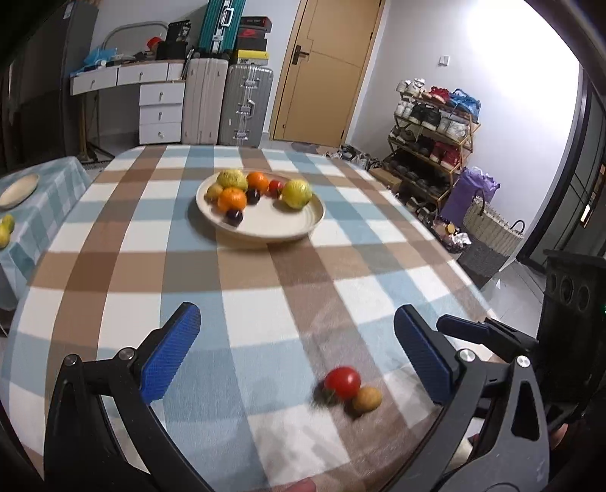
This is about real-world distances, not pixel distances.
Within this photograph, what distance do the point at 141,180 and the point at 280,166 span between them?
0.316 metres

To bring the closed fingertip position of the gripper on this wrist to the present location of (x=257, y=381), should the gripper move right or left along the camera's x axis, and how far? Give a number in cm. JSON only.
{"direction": "left", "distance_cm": 3.3}

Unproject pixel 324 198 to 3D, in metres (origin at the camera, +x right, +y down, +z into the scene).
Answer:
(0.055, -0.076, 0.457)

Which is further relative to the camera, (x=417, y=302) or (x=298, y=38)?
(x=298, y=38)

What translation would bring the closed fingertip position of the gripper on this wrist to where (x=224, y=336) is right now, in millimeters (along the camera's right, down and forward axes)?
(-66, 56, 61)

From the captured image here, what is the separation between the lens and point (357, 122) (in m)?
2.520

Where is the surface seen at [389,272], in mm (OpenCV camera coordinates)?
(136, 51, 320)

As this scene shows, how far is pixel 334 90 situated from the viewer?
219.6 centimetres

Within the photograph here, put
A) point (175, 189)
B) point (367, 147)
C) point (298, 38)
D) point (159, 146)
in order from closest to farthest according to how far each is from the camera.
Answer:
point (175, 189)
point (159, 146)
point (298, 38)
point (367, 147)

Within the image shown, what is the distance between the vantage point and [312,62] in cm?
190.1

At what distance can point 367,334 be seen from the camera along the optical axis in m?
0.228

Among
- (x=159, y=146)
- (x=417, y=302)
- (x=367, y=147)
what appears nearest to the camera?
(x=417, y=302)

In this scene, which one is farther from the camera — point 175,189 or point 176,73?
point 176,73

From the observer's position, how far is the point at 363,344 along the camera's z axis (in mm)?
216

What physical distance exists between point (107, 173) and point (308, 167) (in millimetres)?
484

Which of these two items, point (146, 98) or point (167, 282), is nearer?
point (167, 282)

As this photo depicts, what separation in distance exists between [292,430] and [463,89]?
7.226 ft

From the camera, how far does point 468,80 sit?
45.71 inches

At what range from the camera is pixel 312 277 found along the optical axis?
0.280 m

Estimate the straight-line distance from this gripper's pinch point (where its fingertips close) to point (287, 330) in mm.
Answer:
100

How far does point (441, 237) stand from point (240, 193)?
32.97 inches

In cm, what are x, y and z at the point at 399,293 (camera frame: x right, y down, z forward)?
(13.9, 7.6, 28.9)

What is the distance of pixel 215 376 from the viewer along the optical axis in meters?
0.160

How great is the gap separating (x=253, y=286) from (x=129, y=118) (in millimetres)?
2262

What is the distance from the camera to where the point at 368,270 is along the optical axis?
313 mm

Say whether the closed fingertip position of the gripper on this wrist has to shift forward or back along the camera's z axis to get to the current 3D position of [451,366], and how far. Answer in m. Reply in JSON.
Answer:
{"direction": "back", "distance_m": 0.072}

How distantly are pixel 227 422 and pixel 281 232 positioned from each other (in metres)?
0.252
